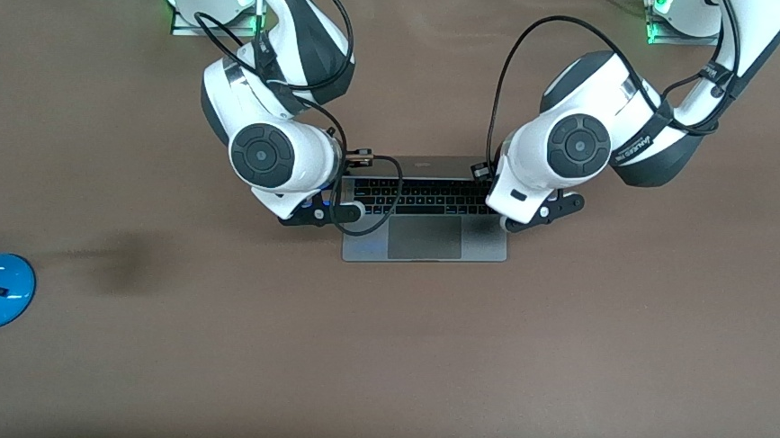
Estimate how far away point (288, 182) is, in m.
0.64
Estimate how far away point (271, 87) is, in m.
0.65
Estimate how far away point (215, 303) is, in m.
1.06
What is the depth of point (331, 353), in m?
1.04
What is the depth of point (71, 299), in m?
1.07
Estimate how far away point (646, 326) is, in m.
1.05
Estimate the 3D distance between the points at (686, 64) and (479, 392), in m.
0.80
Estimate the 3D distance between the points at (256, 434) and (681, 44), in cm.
113.6
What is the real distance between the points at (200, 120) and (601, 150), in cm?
88.7
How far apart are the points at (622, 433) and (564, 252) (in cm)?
33.2
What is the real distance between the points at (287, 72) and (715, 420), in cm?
87.9
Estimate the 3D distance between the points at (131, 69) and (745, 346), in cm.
131.8
